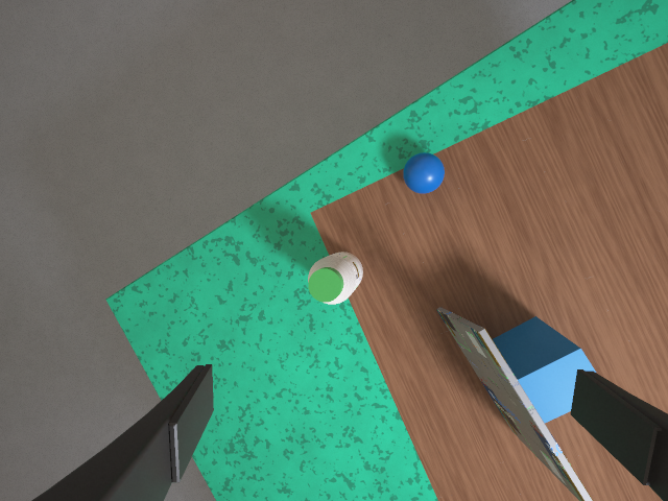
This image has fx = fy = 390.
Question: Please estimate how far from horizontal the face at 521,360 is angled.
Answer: 90 deg.

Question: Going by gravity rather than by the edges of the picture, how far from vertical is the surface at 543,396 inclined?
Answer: 90 deg.

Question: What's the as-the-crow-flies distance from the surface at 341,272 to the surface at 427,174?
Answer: 12.8 centimeters.

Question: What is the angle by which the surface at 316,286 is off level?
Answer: 0 deg.

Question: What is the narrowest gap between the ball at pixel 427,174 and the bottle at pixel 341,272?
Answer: 9.3 centimeters.

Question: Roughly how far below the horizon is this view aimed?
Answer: 79 deg.

